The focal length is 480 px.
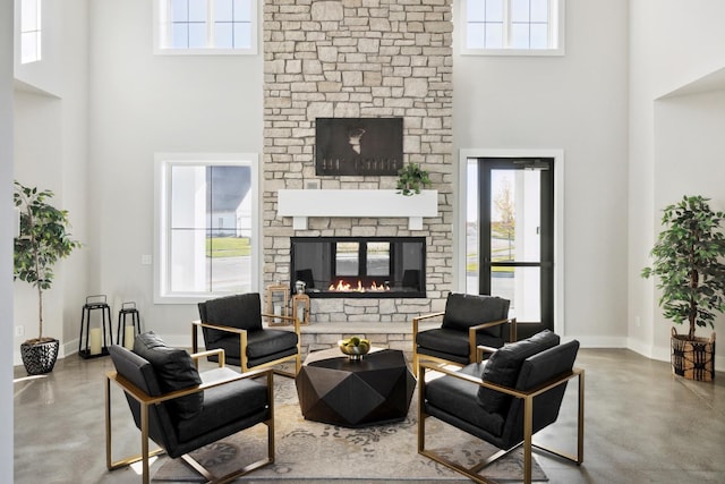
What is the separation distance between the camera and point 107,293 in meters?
5.96

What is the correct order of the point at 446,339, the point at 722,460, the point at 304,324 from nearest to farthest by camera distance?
the point at 722,460, the point at 446,339, the point at 304,324

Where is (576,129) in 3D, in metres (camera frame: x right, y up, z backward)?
(2.66, 1.40, -5.97)

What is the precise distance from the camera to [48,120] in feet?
17.4

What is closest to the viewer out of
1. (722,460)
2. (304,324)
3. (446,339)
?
(722,460)

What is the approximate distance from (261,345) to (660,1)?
18.2 ft

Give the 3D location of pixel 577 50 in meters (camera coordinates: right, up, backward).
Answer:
(2.68, 2.39, -5.96)

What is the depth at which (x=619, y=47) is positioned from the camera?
19.5 ft

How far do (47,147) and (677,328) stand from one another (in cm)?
730

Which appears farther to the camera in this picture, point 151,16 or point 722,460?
point 151,16

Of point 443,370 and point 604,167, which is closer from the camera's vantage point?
point 443,370

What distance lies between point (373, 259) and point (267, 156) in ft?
5.87

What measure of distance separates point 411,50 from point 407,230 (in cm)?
218

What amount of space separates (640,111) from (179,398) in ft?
18.9

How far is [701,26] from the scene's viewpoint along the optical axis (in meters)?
4.54

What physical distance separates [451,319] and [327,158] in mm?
2425

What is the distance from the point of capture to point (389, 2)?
5.79 m

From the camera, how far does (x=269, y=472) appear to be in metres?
2.90

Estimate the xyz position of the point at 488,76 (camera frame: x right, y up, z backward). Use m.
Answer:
(1.58, 2.07, -5.98)

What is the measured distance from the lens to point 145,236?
6000 millimetres

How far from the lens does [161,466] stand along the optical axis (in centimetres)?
299

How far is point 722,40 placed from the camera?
14.0 ft
